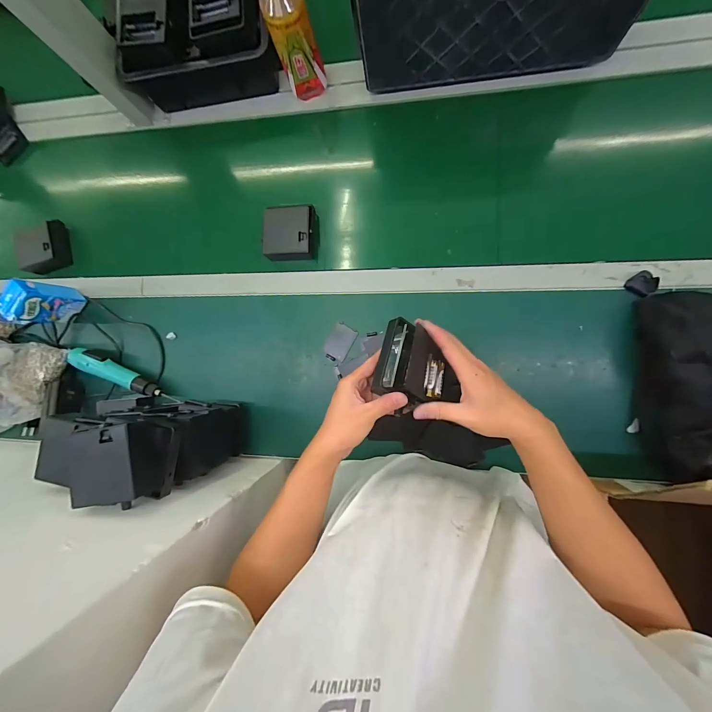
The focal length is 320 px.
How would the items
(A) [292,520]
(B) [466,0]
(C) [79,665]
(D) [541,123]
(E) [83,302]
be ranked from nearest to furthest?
(C) [79,665], (A) [292,520], (B) [466,0], (D) [541,123], (E) [83,302]

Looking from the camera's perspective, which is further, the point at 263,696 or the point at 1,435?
the point at 1,435

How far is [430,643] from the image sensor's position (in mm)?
205

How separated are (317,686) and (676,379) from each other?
0.55 metres

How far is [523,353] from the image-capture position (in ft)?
1.75

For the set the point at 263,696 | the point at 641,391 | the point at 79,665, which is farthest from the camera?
the point at 641,391

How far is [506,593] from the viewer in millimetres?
253

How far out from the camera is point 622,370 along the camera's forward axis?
1.636 ft

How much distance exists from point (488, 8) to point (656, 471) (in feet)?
2.27

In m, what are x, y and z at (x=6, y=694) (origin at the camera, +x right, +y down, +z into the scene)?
(-0.202, 0.196, 0.185)

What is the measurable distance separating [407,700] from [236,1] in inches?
32.76

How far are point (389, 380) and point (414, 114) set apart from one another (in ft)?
1.69

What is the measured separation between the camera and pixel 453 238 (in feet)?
1.83

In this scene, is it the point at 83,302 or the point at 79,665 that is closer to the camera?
the point at 79,665

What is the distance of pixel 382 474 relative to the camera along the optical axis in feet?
1.39

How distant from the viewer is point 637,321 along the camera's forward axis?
1.575 ft

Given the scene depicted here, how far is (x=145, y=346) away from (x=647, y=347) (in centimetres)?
85.9

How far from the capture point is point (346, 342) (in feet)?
1.87

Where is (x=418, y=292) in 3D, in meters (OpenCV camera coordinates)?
(0.112, -0.113, 0.569)

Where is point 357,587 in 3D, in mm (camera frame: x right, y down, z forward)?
(1, 187, 258)

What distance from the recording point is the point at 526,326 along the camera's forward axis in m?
0.53

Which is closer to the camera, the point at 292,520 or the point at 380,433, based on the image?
the point at 292,520

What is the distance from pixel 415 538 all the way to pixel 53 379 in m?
0.73
